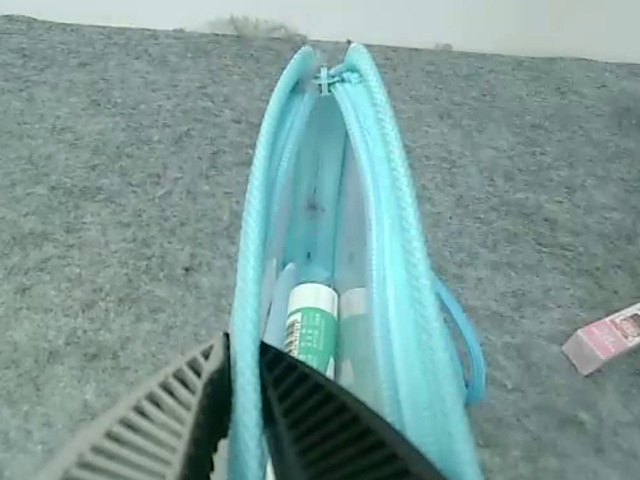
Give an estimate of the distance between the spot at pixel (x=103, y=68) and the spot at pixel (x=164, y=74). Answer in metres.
0.053 metres
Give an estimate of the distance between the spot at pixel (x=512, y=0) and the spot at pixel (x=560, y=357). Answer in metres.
0.378 metres
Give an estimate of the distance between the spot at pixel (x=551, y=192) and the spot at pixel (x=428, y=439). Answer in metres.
0.382 metres
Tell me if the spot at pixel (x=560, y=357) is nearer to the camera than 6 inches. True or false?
False
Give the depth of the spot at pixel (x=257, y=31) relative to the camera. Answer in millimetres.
594 millimetres
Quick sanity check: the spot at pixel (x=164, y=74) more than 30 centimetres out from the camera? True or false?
True
